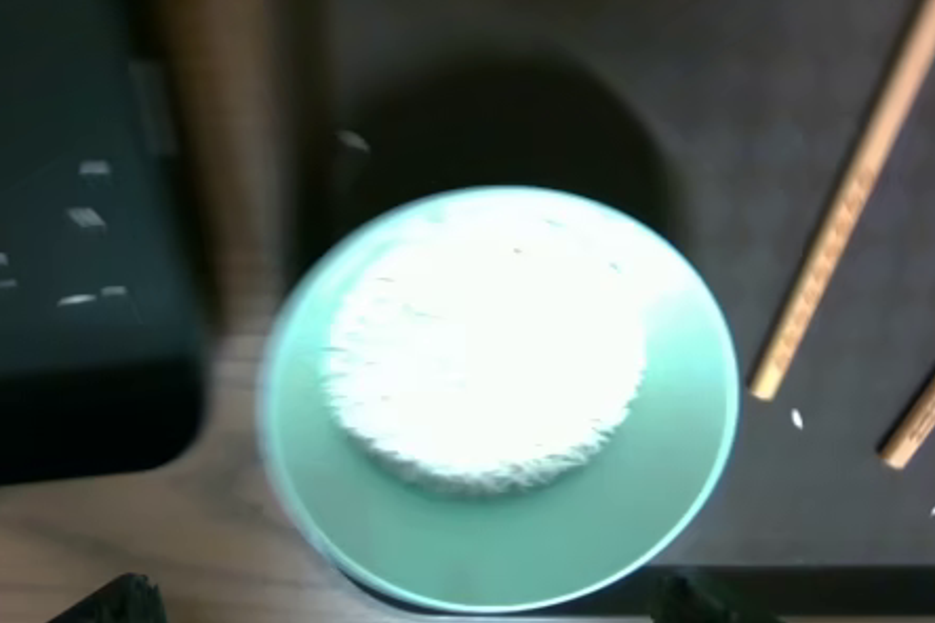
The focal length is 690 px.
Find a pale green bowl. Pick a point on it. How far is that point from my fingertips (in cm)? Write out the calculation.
Where the fingertips would meet: pixel (397, 609), depth ~ 9.5 cm
Pale green bowl: pixel (504, 554), depth ~ 21.2 cm
Forward = object depth - fingertip depth = 21.2 - 9.5 = 11.7 cm
Right of the fingertips ~ 3.2 cm
Down from the fingertips ~ 2.4 cm
Straight-line distance = sqrt(forward**2 + right**2 + down**2) = sqrt(11.7**2 + 3.2**2 + 2.4**2) = 12.4 cm
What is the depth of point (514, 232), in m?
0.190
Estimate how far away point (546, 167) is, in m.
0.192
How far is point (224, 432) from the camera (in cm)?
22.9
